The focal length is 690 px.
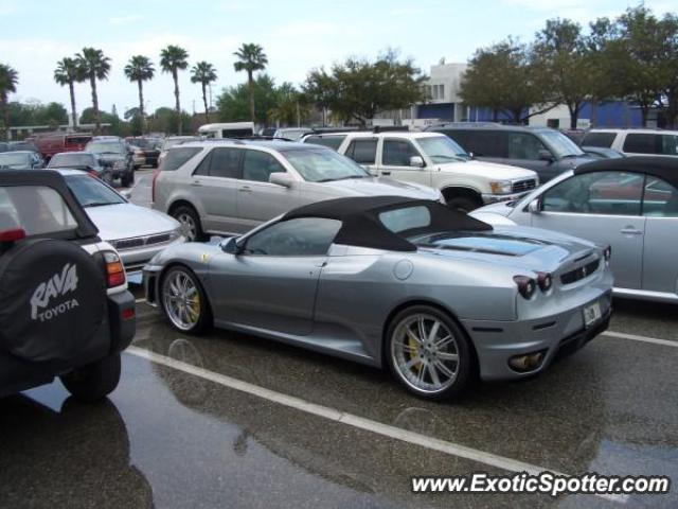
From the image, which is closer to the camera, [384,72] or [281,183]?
[281,183]

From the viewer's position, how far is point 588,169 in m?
7.00

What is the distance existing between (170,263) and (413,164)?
6337 millimetres

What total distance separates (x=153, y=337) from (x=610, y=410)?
3.97 m

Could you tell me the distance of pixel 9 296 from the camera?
3.61m

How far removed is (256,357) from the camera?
5.72 m

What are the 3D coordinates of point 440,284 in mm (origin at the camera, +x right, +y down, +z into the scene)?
(664, 198, 4520)

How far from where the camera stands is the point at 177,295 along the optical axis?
644 centimetres

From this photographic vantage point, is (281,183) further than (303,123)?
No

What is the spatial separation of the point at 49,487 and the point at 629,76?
37182mm

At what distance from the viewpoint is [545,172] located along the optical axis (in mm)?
13023

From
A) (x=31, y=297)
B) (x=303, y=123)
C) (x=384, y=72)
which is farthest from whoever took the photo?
(x=303, y=123)

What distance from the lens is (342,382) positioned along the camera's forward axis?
16.8 ft

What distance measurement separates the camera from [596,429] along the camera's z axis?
422 centimetres

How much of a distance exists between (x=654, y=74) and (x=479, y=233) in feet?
108

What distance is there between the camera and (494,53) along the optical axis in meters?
44.3

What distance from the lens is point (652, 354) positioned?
219 inches

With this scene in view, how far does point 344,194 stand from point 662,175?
4.17 meters

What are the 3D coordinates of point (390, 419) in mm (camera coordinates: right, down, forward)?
(331, 1062, 4438)

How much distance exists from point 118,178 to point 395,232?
21973mm

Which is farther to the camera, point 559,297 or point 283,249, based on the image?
point 283,249

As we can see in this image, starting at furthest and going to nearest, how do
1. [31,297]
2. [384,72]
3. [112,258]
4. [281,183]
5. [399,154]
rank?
[384,72], [399,154], [281,183], [112,258], [31,297]

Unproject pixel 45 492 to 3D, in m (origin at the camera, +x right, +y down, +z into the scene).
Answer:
(-1.57, 1.27, 3.67)
